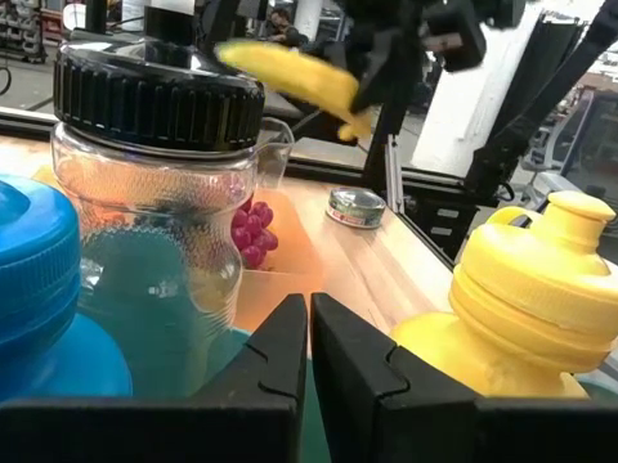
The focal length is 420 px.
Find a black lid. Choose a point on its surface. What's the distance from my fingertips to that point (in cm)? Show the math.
Where the fingertips would meet: pixel (309, 308), depth: about 11.0 cm
Black lid: pixel (143, 94), depth: about 11.3 cm
Forward = object depth - fingertip depth = 11.3 - 11.0 = 0.3 cm
Right of the fingertips: about -4.5 cm
Down from the fingertips: about -5.7 cm
Distance = sqrt(forward^2 + right^2 + down^2) = sqrt(0.3^2 + (-4.5)^2 + (-5.7)^2) = 7.3 cm
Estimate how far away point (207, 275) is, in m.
0.155
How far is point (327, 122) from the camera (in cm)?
80.4
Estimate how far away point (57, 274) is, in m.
0.087
